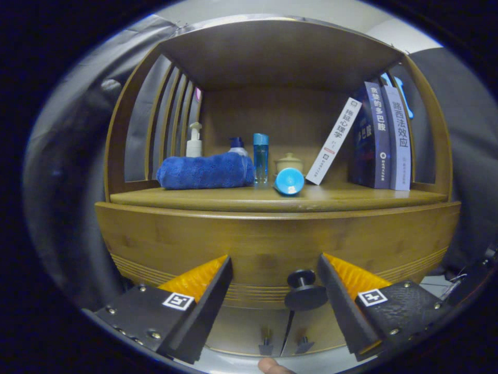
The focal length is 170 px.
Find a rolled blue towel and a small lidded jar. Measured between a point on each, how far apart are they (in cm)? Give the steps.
Rolled blue towel: pixel (205, 171), depth ≈ 25.1 cm
Small lidded jar: pixel (288, 162), depth ≈ 39.3 cm
Offset in the image plane ≈ 14.8 cm
Depth offset = 39.3 − 25.1 = 14.2 cm
Distance = √(offset in the image plane² + depth offset²) = √(14.8² + 14.2²) = 20.5 cm
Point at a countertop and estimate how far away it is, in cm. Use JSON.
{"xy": [230, 199], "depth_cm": 16.1}
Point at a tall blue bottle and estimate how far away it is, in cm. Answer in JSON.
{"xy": [261, 158], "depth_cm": 42.0}
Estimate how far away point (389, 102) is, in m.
0.226
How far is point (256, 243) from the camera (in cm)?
14.8
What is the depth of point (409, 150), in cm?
23.3
